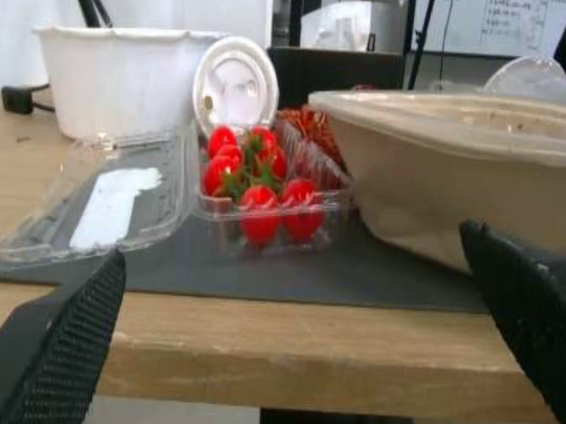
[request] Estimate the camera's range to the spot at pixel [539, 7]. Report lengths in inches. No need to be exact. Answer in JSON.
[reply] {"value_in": 98}
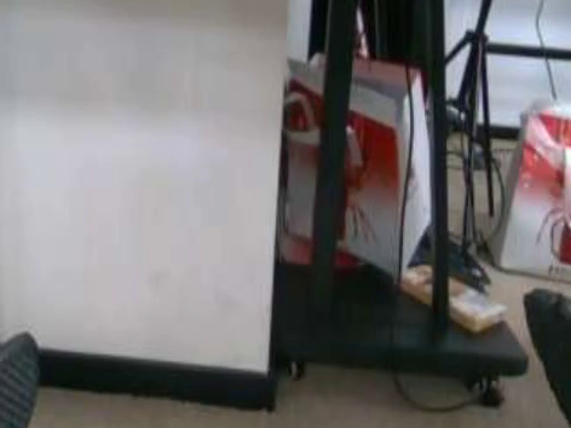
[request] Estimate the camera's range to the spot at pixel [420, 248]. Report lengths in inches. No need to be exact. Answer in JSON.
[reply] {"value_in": 47}
